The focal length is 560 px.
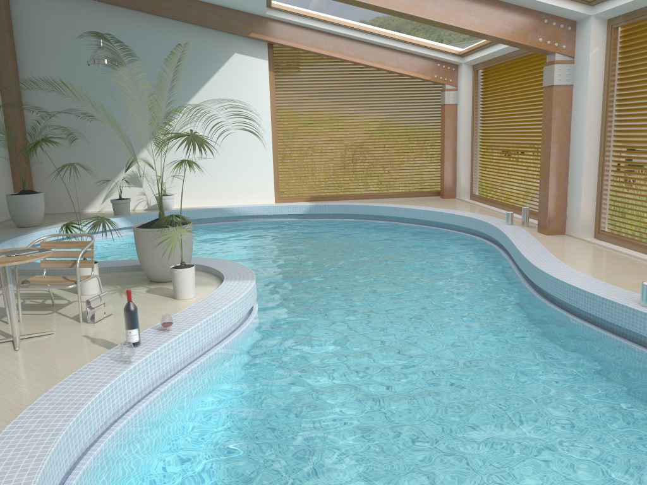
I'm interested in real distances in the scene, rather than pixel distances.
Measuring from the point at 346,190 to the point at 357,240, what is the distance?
37.5ft

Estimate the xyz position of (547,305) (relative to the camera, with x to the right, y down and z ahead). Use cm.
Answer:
(238, 67, 595)

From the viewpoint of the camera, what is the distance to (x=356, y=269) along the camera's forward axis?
25.5ft

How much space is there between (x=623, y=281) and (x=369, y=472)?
4.03 metres

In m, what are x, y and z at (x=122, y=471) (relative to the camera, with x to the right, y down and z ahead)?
(-1.15, 1.31, 3.22)

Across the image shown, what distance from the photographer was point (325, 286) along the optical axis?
6.98m

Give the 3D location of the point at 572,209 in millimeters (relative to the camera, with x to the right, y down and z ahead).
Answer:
(3667, -480, 8265)

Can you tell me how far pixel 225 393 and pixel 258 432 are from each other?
0.65 metres

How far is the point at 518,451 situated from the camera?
3.29 m

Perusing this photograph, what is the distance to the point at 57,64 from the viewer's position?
40.1 feet

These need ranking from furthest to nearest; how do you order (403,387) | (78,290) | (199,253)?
1. (199,253)
2. (78,290)
3. (403,387)

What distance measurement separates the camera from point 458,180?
13132 millimetres

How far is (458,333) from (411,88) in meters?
9.54

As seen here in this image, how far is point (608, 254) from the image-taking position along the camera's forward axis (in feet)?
23.3

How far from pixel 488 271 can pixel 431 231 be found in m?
3.14

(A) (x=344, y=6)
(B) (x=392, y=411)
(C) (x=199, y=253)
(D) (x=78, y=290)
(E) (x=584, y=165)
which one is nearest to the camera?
(B) (x=392, y=411)

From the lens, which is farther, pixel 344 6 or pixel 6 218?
pixel 344 6

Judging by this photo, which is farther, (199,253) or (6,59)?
(6,59)

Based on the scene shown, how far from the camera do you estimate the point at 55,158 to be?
1258 centimetres

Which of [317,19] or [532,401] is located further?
[317,19]

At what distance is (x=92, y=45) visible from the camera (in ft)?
40.1

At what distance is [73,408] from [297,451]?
1.33 meters

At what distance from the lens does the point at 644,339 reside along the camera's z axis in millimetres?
4801
